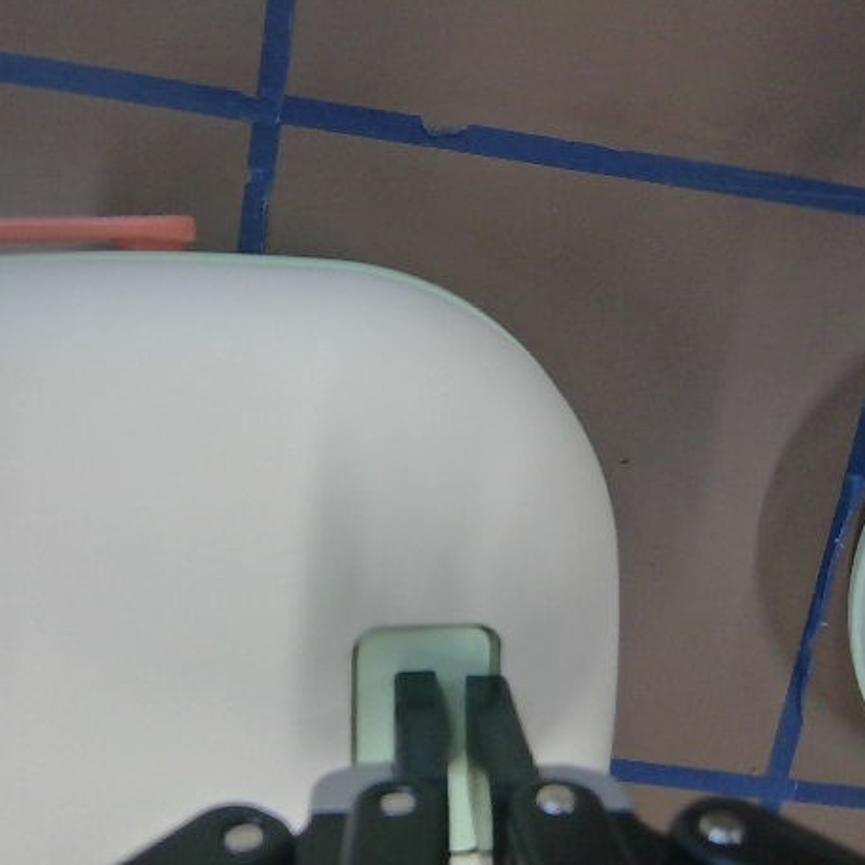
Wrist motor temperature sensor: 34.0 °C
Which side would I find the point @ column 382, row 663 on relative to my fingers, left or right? Left, I think.
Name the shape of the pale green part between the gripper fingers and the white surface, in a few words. A rectangle with rounded corners
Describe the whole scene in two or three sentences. A large, smooth white object with a rounded corner sits on a brownish surface marked into a grid with blue tape. Dark gripper fingers reach in from the bottom edge over a pale green rounded part on the white object. Part of a reddish-orange item shows at the left, and the edge of a pale green object shows at the right.
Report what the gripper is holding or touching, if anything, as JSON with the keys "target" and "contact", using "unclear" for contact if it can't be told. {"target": "pale green rounded part on the white object", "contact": "unclear"}
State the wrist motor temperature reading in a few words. 34.0 °C
